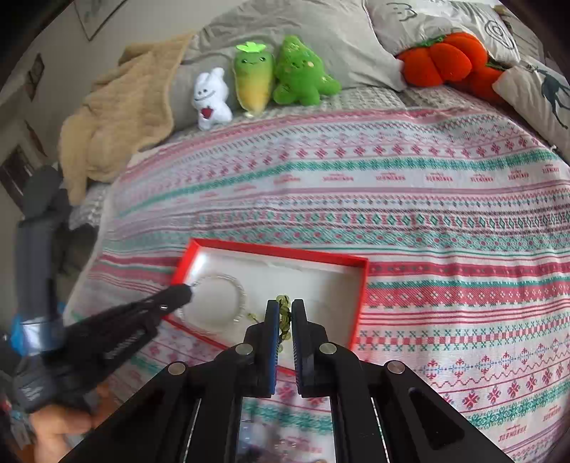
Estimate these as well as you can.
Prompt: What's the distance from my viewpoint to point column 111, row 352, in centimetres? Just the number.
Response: 8.0

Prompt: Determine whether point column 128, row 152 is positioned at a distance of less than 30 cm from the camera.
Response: No.

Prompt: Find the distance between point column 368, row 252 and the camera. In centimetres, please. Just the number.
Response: 20.9

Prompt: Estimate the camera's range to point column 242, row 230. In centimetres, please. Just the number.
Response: 26.8

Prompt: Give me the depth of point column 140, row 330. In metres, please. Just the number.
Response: 0.101

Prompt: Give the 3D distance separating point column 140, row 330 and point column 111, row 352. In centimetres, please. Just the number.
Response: 2.4

